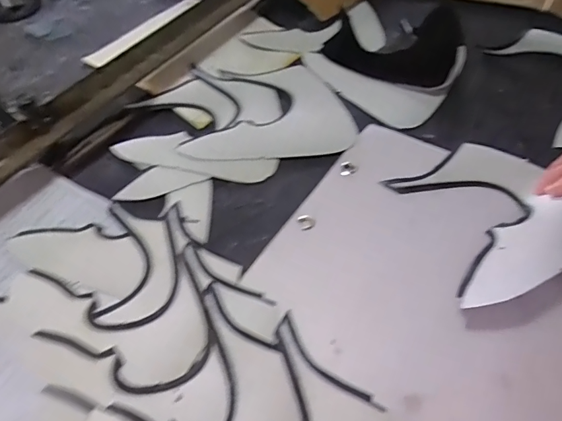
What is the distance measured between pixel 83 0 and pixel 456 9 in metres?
0.64

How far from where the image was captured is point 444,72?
1.798 ft

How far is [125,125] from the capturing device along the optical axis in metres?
0.55

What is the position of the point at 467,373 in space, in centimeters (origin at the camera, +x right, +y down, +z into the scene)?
(13.5, 11.8, 31.3)

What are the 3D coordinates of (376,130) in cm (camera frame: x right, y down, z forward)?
(10.4, -8.6, 47.4)

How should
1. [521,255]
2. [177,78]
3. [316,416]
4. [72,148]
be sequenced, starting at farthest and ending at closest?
[177,78] → [72,148] → [521,255] → [316,416]

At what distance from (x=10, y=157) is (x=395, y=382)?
16.42 inches

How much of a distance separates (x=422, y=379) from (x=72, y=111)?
44.1 cm

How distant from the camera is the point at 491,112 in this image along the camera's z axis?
473mm

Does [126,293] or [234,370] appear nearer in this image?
[234,370]

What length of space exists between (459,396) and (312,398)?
103 mm

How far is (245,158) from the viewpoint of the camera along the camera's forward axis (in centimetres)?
47.0

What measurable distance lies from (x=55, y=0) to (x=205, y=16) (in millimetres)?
416

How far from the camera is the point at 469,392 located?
0.30 m

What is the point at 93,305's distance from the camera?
0.38 metres

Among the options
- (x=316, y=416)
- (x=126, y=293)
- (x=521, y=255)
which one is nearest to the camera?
(x=316, y=416)

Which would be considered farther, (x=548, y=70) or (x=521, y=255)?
(x=548, y=70)

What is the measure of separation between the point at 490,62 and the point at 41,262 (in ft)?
1.76

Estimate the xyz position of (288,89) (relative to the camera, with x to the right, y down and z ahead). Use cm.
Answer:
(1.0, -15.1, 54.9)

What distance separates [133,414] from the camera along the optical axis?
1.019 ft

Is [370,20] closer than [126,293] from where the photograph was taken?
No

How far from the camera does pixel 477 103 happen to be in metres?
0.48

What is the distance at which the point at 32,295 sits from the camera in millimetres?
394
